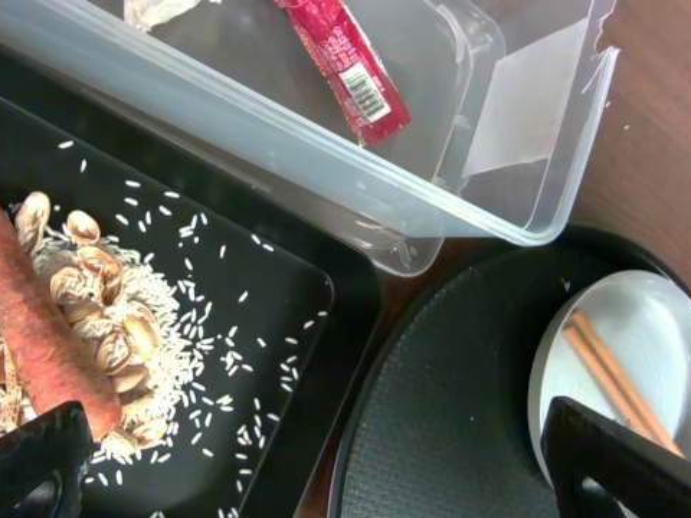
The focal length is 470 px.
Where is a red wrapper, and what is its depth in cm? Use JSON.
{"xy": [324, 23], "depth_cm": 26.1}
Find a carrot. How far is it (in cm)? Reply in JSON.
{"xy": [62, 374], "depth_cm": 18.9}
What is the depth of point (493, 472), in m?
0.307
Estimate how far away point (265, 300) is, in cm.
25.7
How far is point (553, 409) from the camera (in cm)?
9.3
